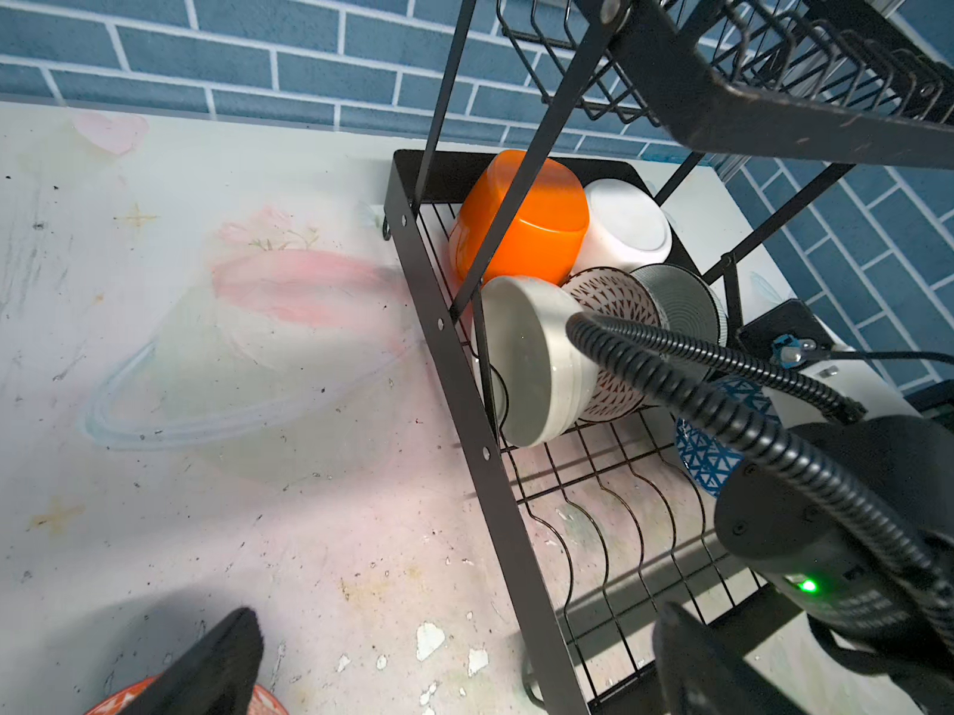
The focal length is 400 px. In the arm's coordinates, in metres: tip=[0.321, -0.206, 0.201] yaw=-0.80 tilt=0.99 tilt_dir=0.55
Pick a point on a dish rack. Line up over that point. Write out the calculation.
Dish rack: pixel (629, 48)
Going straight down, the gripper lands at: (360, 609)
Gap right in the picture ≈ 0.043 m
Gap up in the picture ≈ 0.152 m
Picture right, in the arm's axes = (cos(yaw), sin(yaw)) = (cos(-0.80), sin(-0.80)) = (0.697, -0.717)
Picture up, in the arm's axes = (-sin(yaw), cos(yaw)) = (0.717, 0.697)
Move = gap right * picture right + gap up * picture up = 0.043 * (0.697, -0.717) + 0.152 * (0.717, 0.697) = (0.139, 0.075) m
Goal = tip + move = (0.321, -0.206) + (0.139, 0.075) = (0.460, -0.131) m
Length of the move = sqrt(0.139^2 + 0.075^2) = 0.158 m
Already lined up (within 0.02 m)? 0.158 >= 0.02, so no
